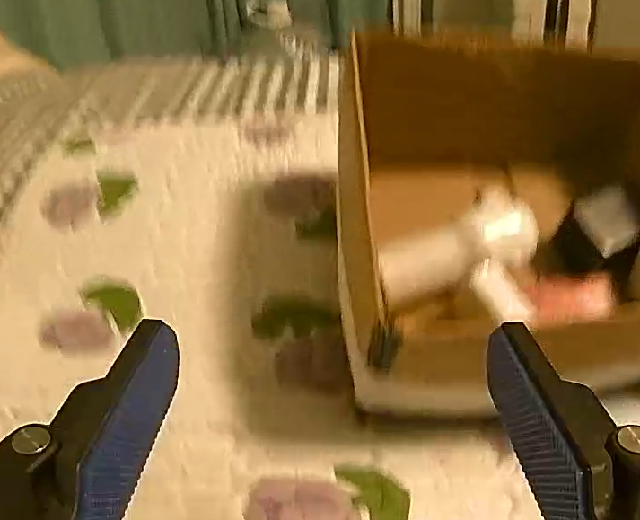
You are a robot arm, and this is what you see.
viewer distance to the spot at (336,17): 202.0 cm
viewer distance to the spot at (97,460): 7.7 cm
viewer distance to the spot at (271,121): 41.5 cm
